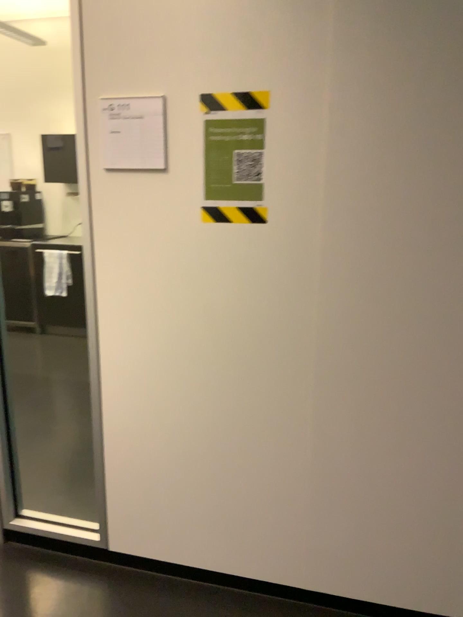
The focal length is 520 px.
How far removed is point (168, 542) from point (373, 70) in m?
1.72

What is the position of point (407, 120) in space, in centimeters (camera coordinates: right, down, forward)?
(47, -49, 138)

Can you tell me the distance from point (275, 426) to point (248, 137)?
0.91 meters

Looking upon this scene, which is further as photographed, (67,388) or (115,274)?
(67,388)

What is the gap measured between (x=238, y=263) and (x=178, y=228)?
22cm

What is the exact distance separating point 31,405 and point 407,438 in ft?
5.16

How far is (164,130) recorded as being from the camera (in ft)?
5.15

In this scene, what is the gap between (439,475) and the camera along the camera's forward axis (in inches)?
62.2

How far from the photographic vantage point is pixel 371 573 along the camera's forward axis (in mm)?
1717

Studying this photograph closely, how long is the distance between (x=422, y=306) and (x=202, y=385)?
741 millimetres

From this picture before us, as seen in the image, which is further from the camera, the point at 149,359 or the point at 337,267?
the point at 149,359

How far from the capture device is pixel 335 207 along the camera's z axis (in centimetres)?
149

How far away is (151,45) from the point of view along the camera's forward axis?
1.52 m

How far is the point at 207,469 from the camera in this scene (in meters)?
1.80

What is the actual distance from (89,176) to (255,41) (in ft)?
2.18

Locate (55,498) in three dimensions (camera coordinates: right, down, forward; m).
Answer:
(-0.80, 0.90, 2.36)

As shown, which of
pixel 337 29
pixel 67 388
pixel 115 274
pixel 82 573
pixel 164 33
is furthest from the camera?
pixel 67 388

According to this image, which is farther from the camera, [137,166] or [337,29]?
[137,166]

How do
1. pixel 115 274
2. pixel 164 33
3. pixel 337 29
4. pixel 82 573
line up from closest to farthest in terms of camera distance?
pixel 337 29 → pixel 164 33 → pixel 115 274 → pixel 82 573

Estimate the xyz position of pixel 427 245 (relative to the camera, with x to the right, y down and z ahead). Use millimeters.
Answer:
(548, -156, 1441)

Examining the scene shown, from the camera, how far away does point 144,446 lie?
184cm

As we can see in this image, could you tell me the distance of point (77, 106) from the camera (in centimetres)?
163

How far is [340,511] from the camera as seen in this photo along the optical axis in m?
1.69
